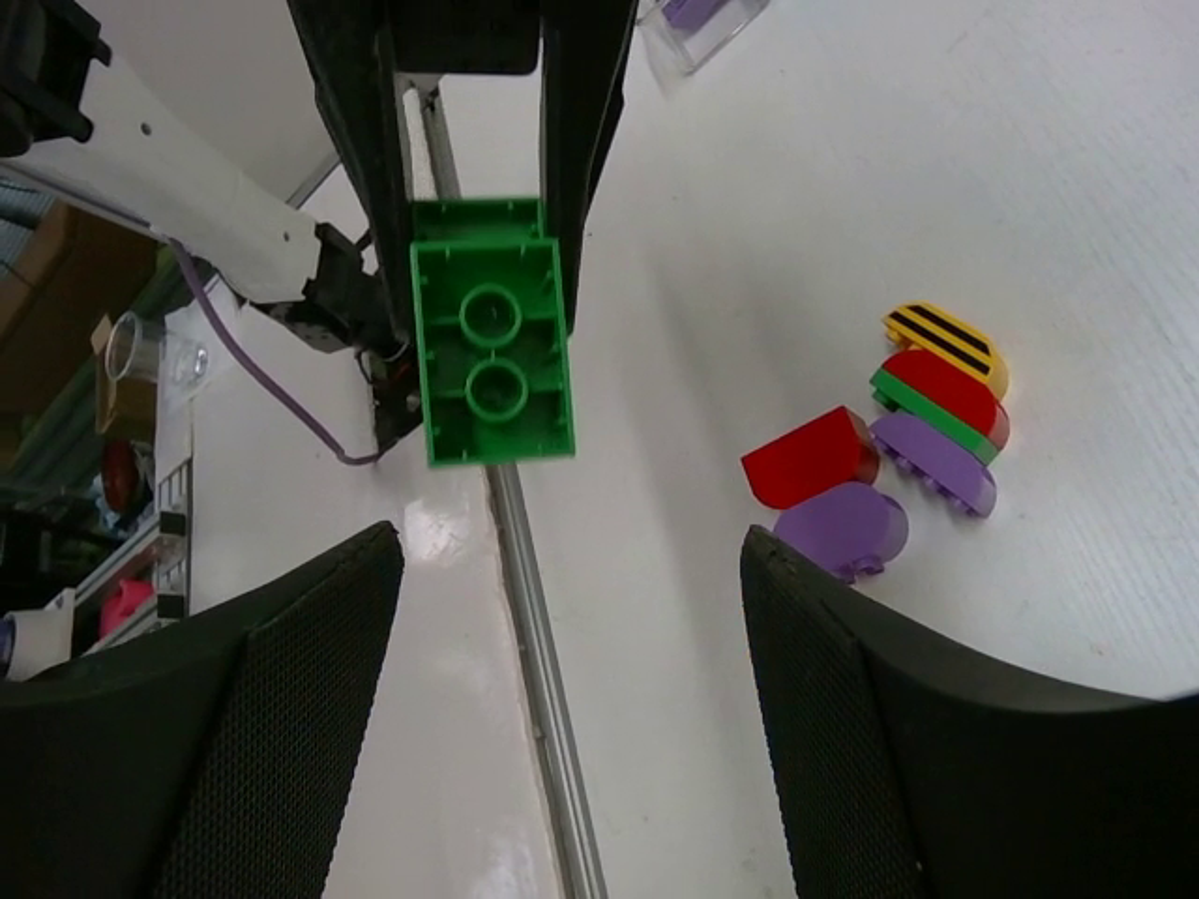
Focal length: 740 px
Does the green lego brick @ (489, 294) span more than 14 mm in width? -> Yes
Toward the small green block @ (892, 394), how far does the green lego brick @ (489, 294) need to go in each camera direction: left/right, up/down, forward/back? Measure in mm. -> 170 mm right, 3 mm down, 205 mm forward
